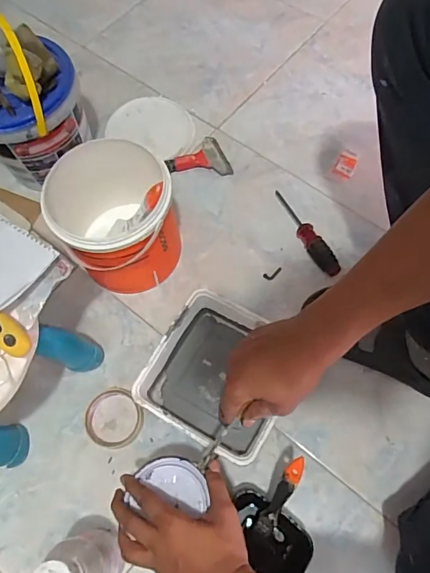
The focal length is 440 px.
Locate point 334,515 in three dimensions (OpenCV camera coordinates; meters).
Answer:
(0.167, 0.319, 0.613)

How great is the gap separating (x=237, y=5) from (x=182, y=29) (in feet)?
0.524

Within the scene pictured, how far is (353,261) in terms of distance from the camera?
2.499 feet

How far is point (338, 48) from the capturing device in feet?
3.147

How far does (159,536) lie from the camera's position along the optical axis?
46.4cm

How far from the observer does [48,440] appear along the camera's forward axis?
0.669m

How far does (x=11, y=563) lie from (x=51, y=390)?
0.770 feet

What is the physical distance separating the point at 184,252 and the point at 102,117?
384 millimetres

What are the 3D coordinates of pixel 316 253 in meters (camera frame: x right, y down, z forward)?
(0.170, -0.055, 0.737)

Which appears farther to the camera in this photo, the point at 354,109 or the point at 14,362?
the point at 354,109

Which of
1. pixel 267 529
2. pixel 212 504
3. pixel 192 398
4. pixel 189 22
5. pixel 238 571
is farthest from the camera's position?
pixel 189 22

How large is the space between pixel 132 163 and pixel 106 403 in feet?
1.237

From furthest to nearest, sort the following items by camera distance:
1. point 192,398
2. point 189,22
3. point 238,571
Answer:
point 189,22, point 192,398, point 238,571

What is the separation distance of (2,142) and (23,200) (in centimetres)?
16.0

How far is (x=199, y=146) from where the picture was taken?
866 mm

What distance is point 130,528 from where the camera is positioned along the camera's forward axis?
0.486m

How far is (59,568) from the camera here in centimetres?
45.9

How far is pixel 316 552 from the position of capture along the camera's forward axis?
1.950ft

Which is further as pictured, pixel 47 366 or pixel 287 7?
pixel 287 7

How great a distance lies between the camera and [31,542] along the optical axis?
0.616 m

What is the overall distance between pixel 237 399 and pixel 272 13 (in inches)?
37.84

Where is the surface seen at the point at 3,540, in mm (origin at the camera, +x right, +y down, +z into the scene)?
(-297, 357, 617)

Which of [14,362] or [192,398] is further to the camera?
[192,398]
